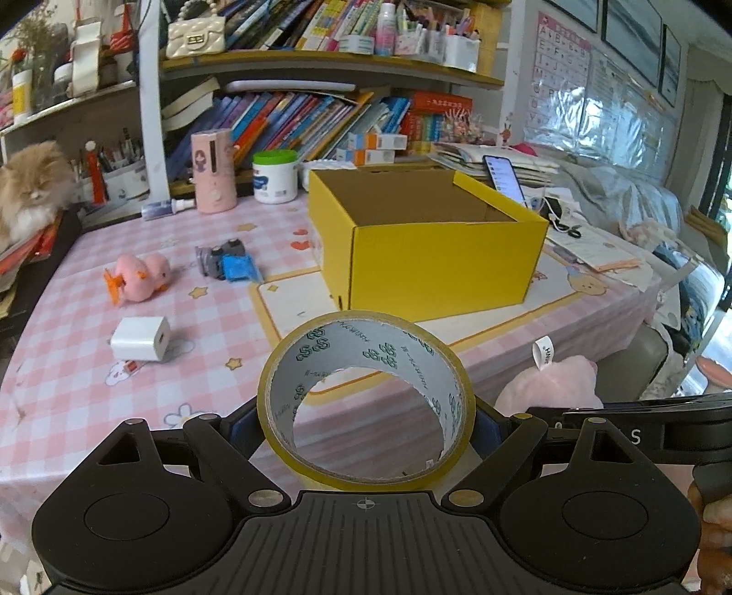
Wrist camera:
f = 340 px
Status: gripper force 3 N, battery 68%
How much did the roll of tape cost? The photo can't tell.
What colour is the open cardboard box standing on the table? Yellow
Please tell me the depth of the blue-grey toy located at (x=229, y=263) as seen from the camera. Along the camera's viewing axis, the blue-grey toy located at (x=229, y=263) is 39.6 cm out.
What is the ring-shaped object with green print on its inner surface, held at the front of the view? It is a roll of tape.
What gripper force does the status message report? The reported gripper force is 3 N.
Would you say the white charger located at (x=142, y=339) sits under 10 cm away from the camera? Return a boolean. false
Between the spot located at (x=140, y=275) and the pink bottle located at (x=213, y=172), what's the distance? Between the spot located at (x=140, y=275) and the pink bottle located at (x=213, y=172), the distance is 30.4 cm.
